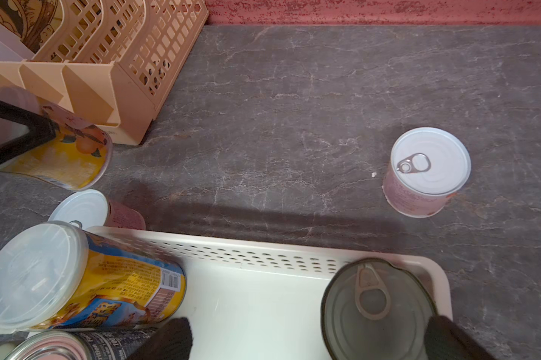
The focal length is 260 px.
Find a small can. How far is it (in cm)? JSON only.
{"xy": [430, 166], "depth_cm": 25.7}
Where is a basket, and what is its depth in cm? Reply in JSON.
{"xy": [120, 40], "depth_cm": 43.6}
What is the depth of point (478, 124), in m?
0.338
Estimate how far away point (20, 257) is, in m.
0.176
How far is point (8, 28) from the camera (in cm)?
37.4
